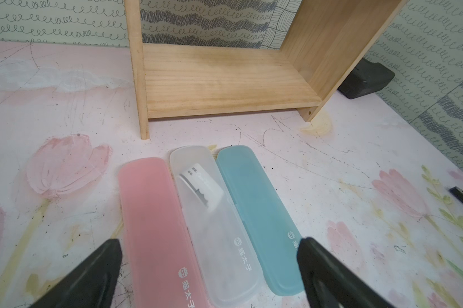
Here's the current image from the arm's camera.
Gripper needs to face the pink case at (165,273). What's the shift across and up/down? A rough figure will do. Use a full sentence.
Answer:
Lining the jaws up with the pink case at (165,273) requires a translation of 2 inches left and 6 inches down.
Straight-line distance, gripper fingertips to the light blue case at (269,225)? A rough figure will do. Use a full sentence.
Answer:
The Euclidean distance from the gripper fingertips to the light blue case at (269,225) is 8 inches.
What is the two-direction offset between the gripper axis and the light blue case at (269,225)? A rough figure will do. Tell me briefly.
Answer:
Move the gripper 3 inches right and 5 inches down.
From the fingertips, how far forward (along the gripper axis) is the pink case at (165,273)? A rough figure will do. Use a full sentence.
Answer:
Along the gripper's pointing direction, the pink case at (165,273) lies ahead of the fingertips by 3 inches.
